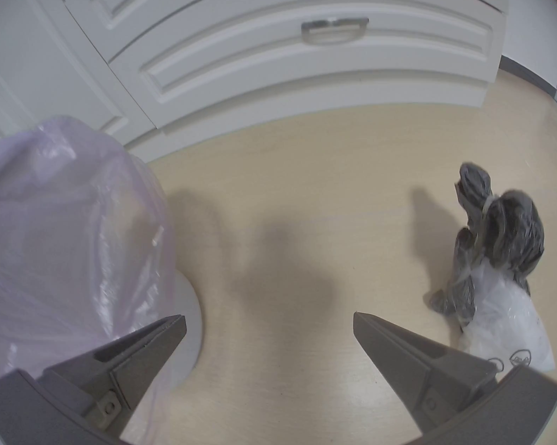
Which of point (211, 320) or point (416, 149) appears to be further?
point (416, 149)

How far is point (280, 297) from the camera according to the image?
0.199 m

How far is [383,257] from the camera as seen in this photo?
193 millimetres

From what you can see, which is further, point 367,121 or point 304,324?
point 367,121

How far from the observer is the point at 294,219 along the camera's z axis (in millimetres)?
243

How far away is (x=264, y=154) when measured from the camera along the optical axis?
12.69 inches

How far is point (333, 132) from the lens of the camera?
30.9 cm

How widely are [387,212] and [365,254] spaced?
2.60 inches

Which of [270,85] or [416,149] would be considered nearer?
[416,149]

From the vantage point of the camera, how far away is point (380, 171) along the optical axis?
248 mm

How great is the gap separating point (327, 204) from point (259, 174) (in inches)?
4.96

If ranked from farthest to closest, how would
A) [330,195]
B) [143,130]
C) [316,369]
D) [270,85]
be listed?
1. [143,130]
2. [270,85]
3. [330,195]
4. [316,369]

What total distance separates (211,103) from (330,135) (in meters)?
0.240

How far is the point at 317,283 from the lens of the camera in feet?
0.649

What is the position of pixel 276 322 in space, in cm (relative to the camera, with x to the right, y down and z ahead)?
(-0.2, 11.1, 18.6)

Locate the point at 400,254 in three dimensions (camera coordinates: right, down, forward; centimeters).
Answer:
(14.2, 3.7, 18.9)

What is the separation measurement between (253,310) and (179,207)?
0.764 feet

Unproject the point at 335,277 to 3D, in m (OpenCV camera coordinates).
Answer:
(0.064, 0.062, 0.196)

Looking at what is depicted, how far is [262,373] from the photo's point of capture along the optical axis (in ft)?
0.526

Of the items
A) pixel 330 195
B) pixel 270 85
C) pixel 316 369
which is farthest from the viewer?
pixel 270 85

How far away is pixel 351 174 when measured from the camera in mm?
257

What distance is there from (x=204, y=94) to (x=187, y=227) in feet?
0.849

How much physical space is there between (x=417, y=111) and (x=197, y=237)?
1.625 feet
